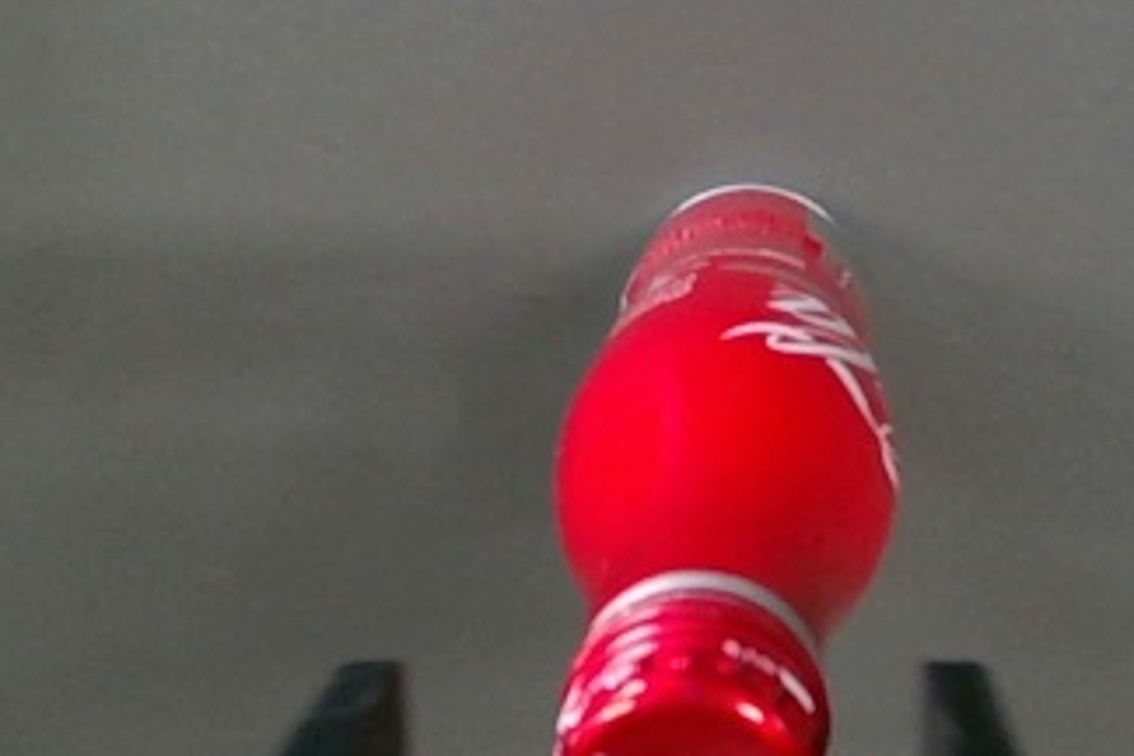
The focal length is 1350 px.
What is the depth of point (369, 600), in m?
0.319
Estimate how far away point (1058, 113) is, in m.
0.290
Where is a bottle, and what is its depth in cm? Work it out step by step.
Position in the image: (726, 446)
Edges: (564, 545), (879, 549)
Apparent size = √((879 − 564)² + (549 − 545)²) = 315 px
Actual size ≈ 4.0 cm
Depth = focal length × actual size / apparent size = 1350 × 4.0 / 315 = 17.1 cm
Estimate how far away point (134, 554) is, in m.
0.320
